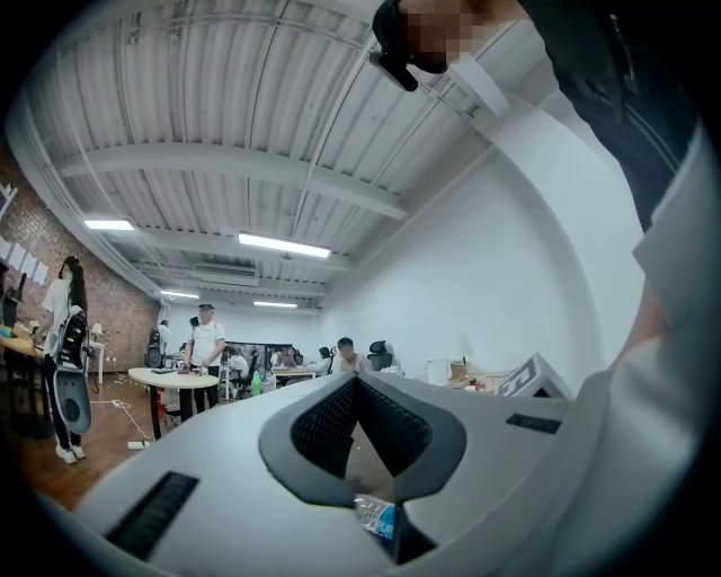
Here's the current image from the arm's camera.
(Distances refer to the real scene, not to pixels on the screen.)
[request] Determine the distance from the spot at column 486, row 179 to the spot at column 510, row 222. Round it.
[reply] 0.6 m
[request] Distance of the spot at column 222, row 284 from the lens? Round it.
[reply] 4.0 m
[request] Quick one: the spot at column 330, row 258 nearer the lens than the spot at column 486, row 179?
[reply] No
[request] distance from camera to the spot at column 261, row 282? Round it.
[reply] 4.4 m
